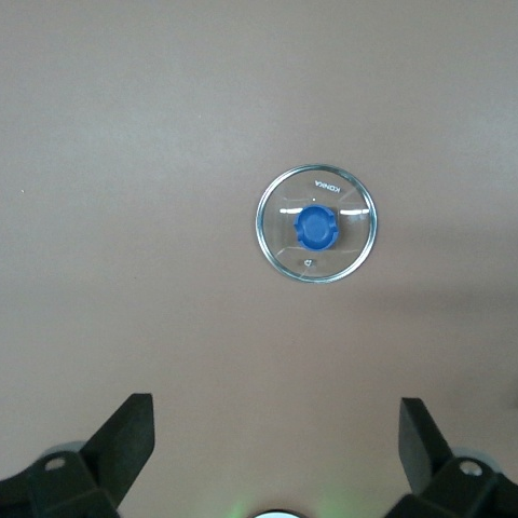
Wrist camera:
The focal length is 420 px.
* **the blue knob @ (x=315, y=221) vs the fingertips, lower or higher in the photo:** higher
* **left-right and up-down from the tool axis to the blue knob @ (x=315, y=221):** 0.03 m to the right; 0.08 m up
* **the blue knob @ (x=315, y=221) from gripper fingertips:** 0.41 m
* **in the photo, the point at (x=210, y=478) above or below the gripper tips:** below
